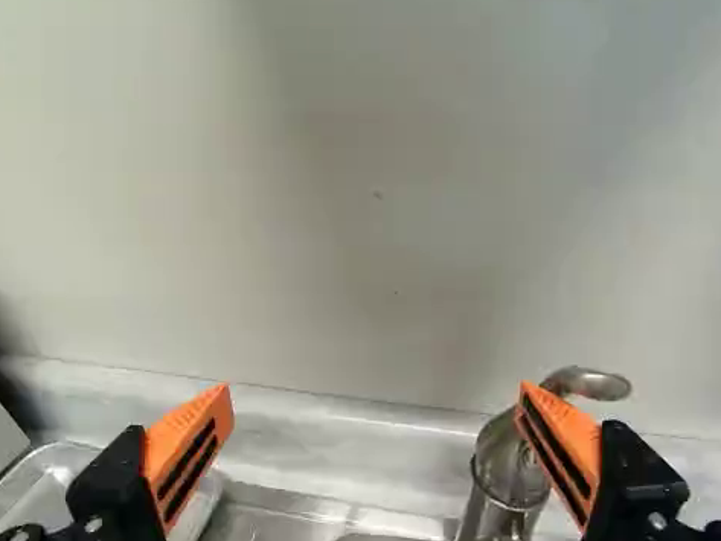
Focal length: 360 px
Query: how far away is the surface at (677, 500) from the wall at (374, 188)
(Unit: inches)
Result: approximately 9 in
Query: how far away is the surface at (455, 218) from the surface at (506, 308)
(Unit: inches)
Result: approximately 3 in
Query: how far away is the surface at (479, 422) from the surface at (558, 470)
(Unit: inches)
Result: approximately 8 in
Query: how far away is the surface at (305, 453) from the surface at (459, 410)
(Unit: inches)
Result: approximately 6 in
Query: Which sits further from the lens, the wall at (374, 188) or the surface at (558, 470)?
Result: the wall at (374, 188)
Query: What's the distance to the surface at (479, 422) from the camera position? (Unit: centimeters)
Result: approximately 32 cm
